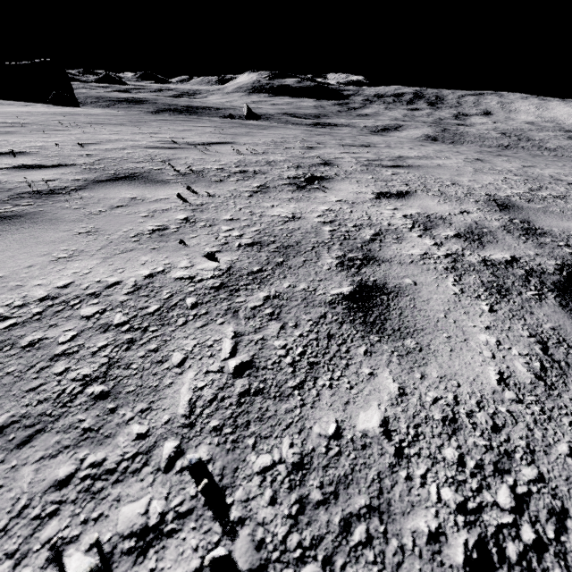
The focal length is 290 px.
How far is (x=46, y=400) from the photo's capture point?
83 centimetres

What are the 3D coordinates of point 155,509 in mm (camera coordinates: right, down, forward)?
(-286, 493, 630)

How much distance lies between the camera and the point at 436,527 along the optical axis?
63 centimetres

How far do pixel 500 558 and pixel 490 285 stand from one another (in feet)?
4.13

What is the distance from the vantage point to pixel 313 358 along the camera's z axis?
102 cm

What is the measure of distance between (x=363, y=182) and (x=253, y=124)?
13642 mm

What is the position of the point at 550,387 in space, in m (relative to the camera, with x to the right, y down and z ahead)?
(0.89, 0.34, 0.96)

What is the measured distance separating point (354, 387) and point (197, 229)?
154 centimetres

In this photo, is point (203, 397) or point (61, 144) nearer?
point (203, 397)

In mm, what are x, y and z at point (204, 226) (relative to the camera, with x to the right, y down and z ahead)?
(-584, -425, 2043)

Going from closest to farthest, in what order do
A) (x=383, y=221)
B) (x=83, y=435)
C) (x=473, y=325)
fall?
(x=83, y=435) → (x=473, y=325) → (x=383, y=221)

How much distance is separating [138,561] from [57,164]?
170 inches

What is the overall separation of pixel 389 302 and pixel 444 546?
87 cm

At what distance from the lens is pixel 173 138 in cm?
659

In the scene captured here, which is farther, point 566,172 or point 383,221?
point 566,172

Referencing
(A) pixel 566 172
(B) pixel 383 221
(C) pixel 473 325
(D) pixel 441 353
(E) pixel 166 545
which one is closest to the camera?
(E) pixel 166 545

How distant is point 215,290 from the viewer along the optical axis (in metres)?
1.34

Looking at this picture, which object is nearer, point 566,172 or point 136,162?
point 136,162

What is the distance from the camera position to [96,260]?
60.0 inches

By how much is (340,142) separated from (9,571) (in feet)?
34.7

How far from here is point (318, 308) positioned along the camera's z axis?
126cm

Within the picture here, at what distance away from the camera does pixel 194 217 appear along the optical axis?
220 cm

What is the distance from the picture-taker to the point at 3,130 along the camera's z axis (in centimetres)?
621
